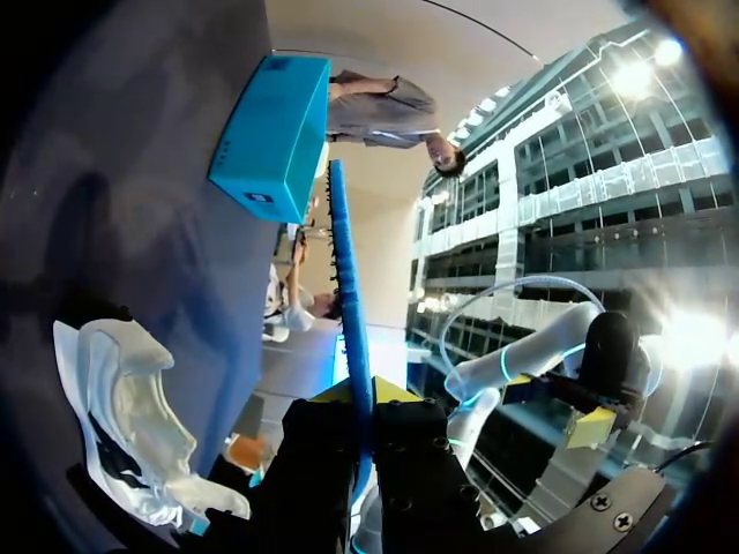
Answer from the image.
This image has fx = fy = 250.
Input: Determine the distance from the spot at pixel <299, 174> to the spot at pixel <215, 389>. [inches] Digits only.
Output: 25.4
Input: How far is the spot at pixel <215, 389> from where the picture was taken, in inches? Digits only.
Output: 18.4
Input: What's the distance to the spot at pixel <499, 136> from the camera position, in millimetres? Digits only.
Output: 4307
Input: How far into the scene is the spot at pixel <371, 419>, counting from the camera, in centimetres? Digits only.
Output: 8.0
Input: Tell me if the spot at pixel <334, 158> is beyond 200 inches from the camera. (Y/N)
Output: N
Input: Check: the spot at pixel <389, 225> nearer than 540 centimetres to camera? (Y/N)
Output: Y
